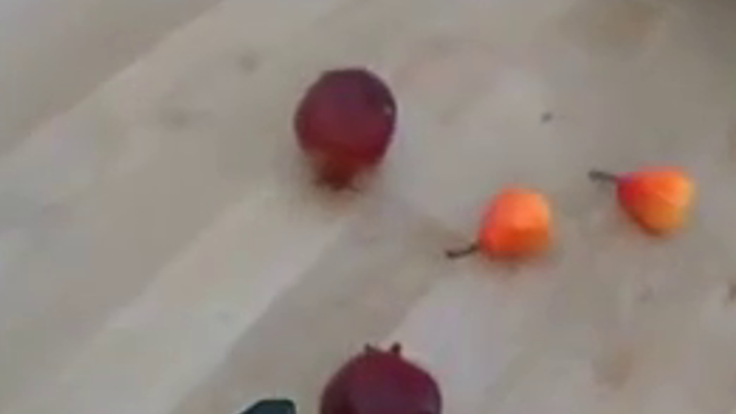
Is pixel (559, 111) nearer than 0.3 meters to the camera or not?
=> no
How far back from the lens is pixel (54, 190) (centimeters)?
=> 41.6 centimeters.
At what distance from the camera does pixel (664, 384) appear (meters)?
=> 0.385 meters or so.
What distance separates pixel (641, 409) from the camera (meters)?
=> 0.377 meters or so.
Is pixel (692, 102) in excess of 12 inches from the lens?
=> yes
